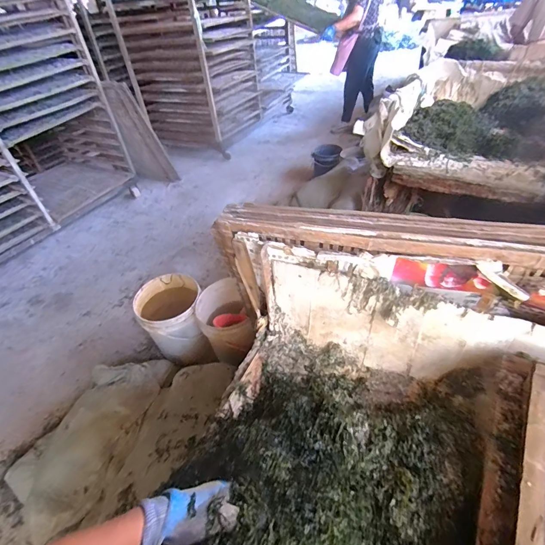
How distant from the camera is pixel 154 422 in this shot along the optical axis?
43.61 inches

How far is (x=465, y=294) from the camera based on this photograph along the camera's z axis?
691mm

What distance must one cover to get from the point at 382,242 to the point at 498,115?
5.284 feet

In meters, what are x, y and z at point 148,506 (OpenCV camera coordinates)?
(-0.153, 0.288, 0.409)

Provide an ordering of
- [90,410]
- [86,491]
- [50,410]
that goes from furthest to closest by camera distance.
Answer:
[50,410] > [90,410] > [86,491]

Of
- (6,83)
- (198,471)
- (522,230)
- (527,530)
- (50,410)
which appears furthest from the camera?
(6,83)

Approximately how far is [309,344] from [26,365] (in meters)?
1.615

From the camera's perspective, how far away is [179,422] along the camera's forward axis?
3.439 ft

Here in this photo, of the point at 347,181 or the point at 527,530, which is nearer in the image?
the point at 527,530

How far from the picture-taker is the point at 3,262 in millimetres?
2222

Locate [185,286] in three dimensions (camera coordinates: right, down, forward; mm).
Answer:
(-441, 73, 1685)

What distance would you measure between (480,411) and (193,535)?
0.533 metres

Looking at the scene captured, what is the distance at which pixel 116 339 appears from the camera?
6.004 ft

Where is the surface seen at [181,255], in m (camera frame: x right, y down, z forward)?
(-0.635, -0.115, 2.314)

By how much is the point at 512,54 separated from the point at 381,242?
210.5cm

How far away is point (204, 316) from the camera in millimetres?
1543

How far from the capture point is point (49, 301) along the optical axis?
207.6 centimetres

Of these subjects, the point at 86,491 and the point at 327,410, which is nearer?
the point at 327,410

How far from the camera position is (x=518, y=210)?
134.5cm

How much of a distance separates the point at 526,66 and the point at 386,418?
2.115 metres

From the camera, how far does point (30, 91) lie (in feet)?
7.274

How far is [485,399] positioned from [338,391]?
285 mm

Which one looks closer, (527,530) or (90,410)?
(527,530)
